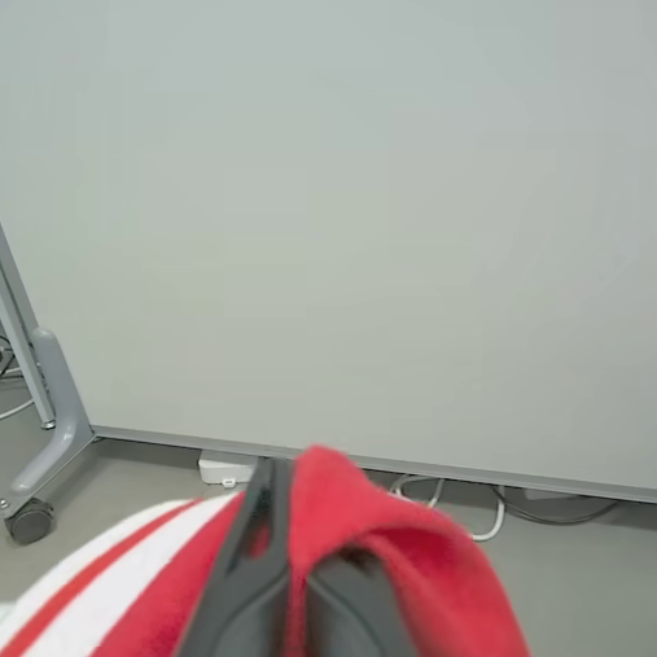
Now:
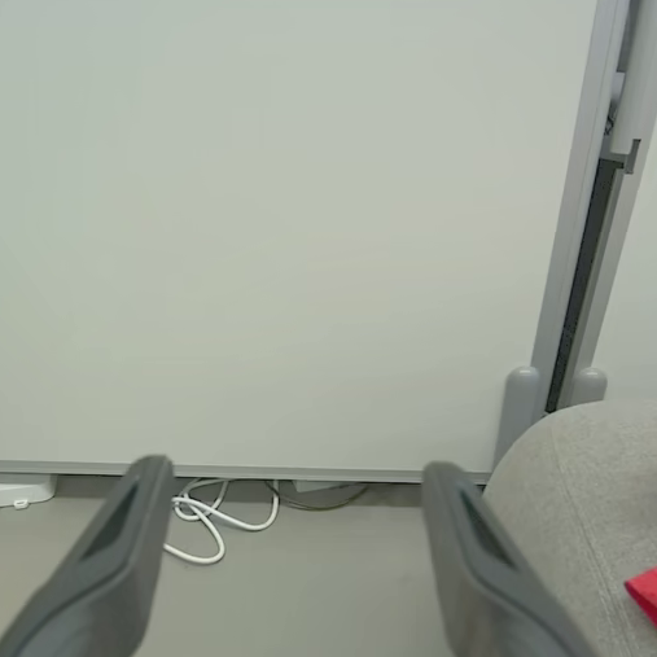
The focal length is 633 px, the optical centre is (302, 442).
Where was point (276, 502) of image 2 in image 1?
[502, 509]
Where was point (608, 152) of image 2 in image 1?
out of view
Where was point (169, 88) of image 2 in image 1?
[428, 26]
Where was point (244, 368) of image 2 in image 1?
[483, 359]
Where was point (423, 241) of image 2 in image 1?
out of view
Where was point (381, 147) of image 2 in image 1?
out of view
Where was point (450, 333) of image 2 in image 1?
out of view
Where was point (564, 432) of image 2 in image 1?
out of view
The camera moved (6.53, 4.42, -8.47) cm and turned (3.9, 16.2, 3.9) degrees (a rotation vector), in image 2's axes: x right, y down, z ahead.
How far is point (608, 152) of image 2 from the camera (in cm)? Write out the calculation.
In image 1: out of view, so can't triangulate
Depth by eye ~ 64.5 cm
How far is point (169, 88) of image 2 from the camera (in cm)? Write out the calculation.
In image 1: (428, 26)
Lens distortion: too large to triangulate
Depth by eye ~ 63.5 cm
